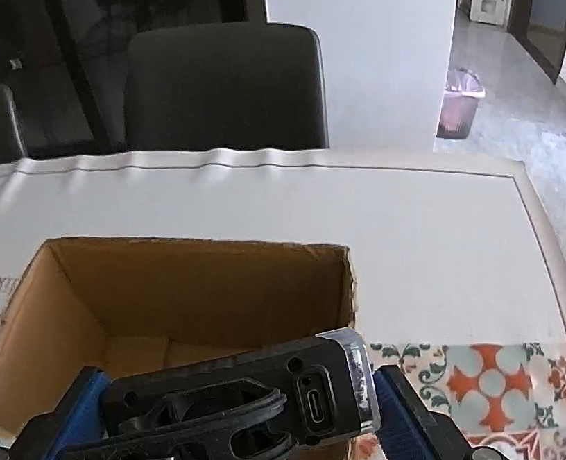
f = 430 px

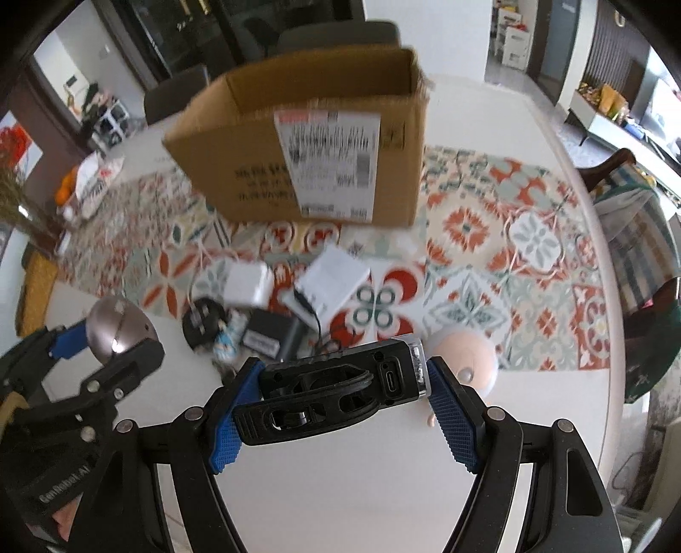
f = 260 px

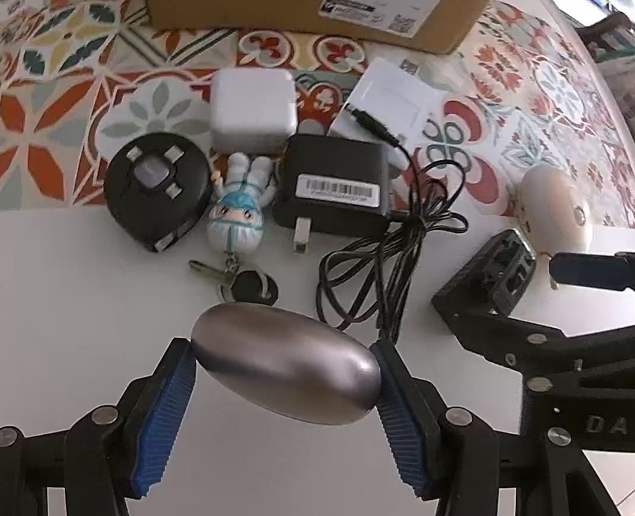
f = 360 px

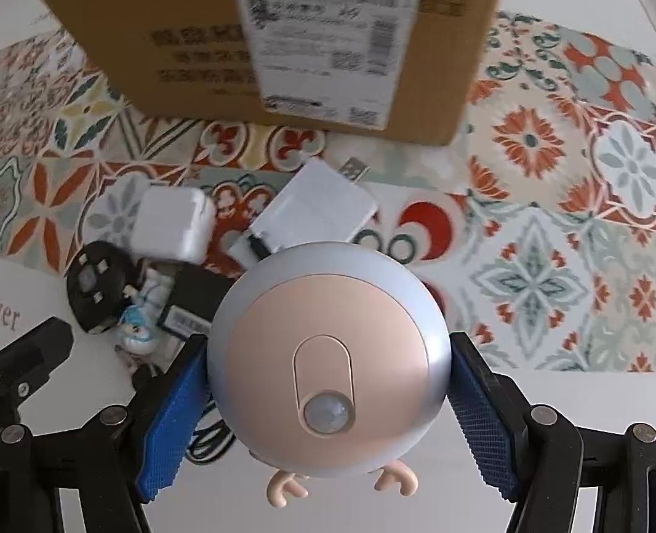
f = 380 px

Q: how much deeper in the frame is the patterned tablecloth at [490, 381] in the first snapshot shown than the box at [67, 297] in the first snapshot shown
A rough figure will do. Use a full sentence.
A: The distance from the camera to the patterned tablecloth at [490, 381] in the first snapshot shown exceeds that to the box at [67, 297] in the first snapshot shown by 5 cm.
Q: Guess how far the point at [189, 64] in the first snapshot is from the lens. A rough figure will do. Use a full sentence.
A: Along the camera's viewing axis, the point at [189, 64] in the first snapshot is 71 cm out.
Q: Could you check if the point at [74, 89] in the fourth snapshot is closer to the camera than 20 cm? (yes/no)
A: no
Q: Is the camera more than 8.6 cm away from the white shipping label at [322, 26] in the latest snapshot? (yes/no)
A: yes
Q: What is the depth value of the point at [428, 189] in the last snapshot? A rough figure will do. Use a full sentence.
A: The range from the camera to the point at [428, 189] in the last snapshot is 22 cm.
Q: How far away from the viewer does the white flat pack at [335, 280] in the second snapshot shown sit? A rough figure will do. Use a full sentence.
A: The white flat pack at [335, 280] in the second snapshot shown lies at roughly 24 cm from the camera.
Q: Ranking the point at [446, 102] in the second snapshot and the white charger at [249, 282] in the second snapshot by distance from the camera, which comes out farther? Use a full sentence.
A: For the point at [446, 102] in the second snapshot versus the white charger at [249, 282] in the second snapshot, the deeper object is the point at [446, 102] in the second snapshot.
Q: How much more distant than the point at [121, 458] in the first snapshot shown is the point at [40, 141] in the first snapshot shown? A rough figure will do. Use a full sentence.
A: Relative to the point at [121, 458] in the first snapshot shown, the point at [40, 141] in the first snapshot shown is further back by 172 cm.
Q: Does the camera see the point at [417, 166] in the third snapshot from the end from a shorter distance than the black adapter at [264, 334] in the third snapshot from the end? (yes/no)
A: yes
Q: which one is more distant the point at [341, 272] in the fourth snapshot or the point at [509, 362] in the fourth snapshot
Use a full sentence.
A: Comparing the point at [509, 362] in the fourth snapshot and the point at [341, 272] in the fourth snapshot, the more distant object is the point at [509, 362] in the fourth snapshot.
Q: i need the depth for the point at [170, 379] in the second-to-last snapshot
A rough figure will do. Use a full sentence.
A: The point at [170, 379] in the second-to-last snapshot lies at roughly 9 cm from the camera.
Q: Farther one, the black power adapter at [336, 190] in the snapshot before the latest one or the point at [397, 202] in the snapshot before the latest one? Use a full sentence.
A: Between the point at [397, 202] in the snapshot before the latest one and the black power adapter at [336, 190] in the snapshot before the latest one, the one that lies farther from the camera is the point at [397, 202] in the snapshot before the latest one.
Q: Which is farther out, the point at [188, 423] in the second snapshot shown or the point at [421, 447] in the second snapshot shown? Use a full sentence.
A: Of the point at [188, 423] in the second snapshot shown and the point at [421, 447] in the second snapshot shown, the more remote from the camera is the point at [421, 447] in the second snapshot shown.
